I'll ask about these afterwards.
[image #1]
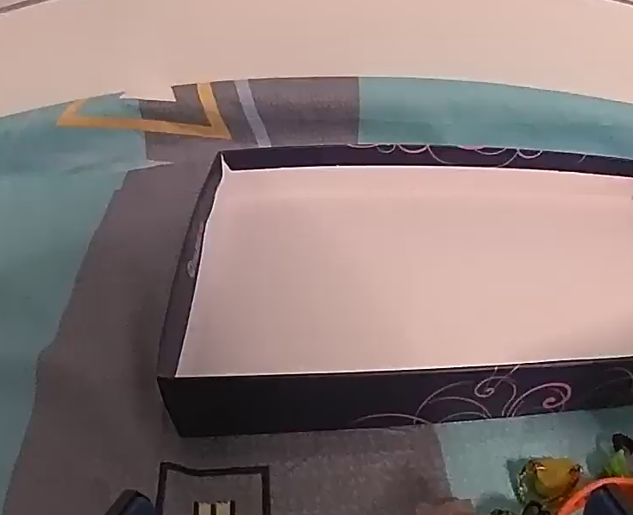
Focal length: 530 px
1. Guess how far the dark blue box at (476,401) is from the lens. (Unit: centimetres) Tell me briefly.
Maybe 18.0 cm.
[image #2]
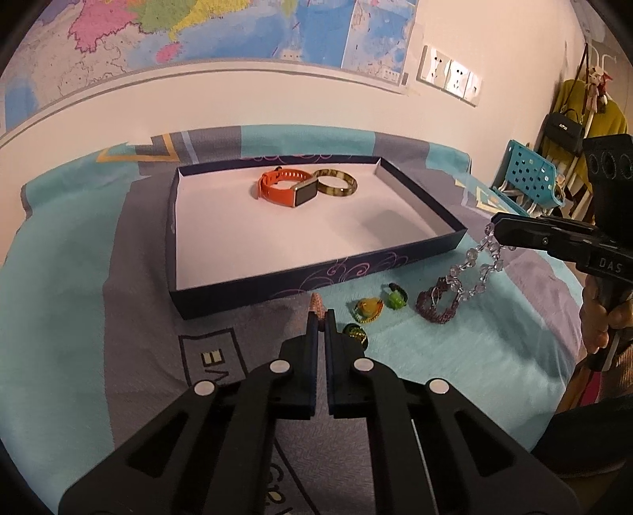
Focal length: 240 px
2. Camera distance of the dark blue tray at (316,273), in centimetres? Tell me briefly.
I'd say 17.3 cm.
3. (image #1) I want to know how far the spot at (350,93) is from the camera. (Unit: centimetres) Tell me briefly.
Its depth is about 39.3 cm.
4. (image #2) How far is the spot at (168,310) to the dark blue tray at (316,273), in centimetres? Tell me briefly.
Just about 11.3 cm.
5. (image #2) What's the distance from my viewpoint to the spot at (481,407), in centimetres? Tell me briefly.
Estimated at 12.9 cm.
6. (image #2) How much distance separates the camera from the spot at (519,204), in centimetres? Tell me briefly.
That's 68.2 cm.
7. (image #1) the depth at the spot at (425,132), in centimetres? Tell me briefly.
Close to 40.5 cm.
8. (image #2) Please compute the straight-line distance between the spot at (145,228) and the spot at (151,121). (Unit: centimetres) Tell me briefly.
Approximately 19.9 cm.
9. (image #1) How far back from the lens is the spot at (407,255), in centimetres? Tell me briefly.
Maybe 27.5 cm.
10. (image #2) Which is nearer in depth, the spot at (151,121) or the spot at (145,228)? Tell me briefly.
The spot at (145,228) is closer.
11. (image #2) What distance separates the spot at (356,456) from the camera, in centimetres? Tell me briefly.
Roughly 10.4 cm.
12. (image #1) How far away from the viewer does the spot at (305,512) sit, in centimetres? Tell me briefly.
16.0 cm or so.
